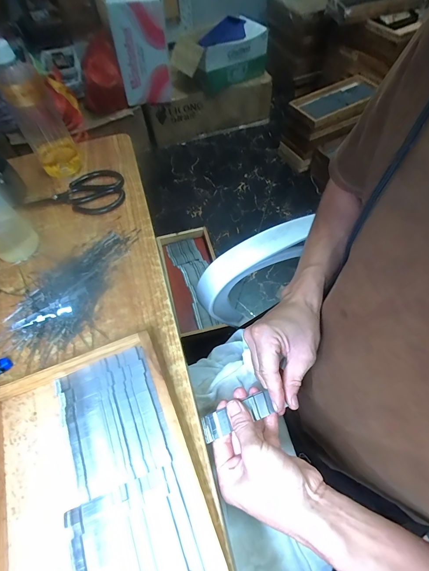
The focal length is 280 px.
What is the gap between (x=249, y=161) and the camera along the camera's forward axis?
1.75 metres

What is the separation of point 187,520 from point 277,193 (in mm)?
1552

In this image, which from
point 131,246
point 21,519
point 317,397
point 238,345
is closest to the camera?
point 21,519

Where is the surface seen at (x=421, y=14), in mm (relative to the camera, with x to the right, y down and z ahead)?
(1009, -1315, 1551)

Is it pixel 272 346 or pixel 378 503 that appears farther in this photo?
pixel 378 503

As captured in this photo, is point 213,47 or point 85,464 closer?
point 85,464

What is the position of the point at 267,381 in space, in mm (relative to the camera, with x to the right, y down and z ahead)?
(58, 108, 310)

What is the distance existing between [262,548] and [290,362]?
0.876 ft

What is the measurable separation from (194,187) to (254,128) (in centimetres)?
69.5

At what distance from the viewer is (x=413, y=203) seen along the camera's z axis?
215mm

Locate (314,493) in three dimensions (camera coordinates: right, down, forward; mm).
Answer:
(87, 184, 239)

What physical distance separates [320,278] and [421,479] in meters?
0.22

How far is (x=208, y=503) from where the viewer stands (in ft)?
0.84

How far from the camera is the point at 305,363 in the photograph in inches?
12.64

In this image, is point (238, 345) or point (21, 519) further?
point (238, 345)

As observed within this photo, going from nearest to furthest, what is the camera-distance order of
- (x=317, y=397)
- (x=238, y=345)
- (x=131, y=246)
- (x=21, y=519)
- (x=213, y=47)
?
(x=21, y=519), (x=317, y=397), (x=131, y=246), (x=238, y=345), (x=213, y=47)

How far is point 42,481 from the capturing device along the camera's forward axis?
265mm

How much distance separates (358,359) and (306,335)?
6.0 centimetres

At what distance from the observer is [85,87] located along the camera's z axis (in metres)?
1.67

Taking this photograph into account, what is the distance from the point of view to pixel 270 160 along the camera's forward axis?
1739 millimetres

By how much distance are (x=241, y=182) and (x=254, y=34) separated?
29.32 inches

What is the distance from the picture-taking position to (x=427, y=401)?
219mm

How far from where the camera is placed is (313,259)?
0.39 meters
